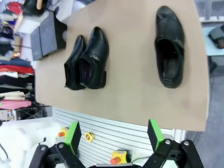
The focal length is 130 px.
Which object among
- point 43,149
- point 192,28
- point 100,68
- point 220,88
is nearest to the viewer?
point 43,149

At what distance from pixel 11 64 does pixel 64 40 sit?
1.352 m

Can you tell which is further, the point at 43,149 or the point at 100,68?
the point at 100,68

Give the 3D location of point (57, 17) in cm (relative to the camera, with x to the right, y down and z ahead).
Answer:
(-136.4, -173.2, 265.8)

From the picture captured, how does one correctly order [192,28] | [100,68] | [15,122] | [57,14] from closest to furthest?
[192,28], [100,68], [15,122], [57,14]

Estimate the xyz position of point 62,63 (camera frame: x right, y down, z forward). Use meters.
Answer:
(-0.294, -0.139, 0.720)

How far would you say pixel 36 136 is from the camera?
0.777 meters

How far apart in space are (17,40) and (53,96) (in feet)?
20.458

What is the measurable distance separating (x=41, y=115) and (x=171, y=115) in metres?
3.437

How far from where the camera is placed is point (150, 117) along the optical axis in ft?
1.344

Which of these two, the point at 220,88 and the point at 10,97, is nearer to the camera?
the point at 220,88

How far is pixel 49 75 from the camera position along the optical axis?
831 mm

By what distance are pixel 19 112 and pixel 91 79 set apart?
3.509m

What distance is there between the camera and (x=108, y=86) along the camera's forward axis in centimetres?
51.6

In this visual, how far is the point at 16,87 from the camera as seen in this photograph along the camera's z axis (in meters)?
1.516

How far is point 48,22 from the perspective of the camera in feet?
2.166

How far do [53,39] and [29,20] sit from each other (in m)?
3.150

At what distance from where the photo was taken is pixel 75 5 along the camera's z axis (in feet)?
7.274

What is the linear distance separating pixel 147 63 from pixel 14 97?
191.2 cm

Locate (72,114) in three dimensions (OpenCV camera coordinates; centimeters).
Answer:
(-28.6, 20.6, 89.0)

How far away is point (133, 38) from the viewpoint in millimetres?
443

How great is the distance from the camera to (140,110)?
431 millimetres

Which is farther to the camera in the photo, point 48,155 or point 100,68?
point 100,68
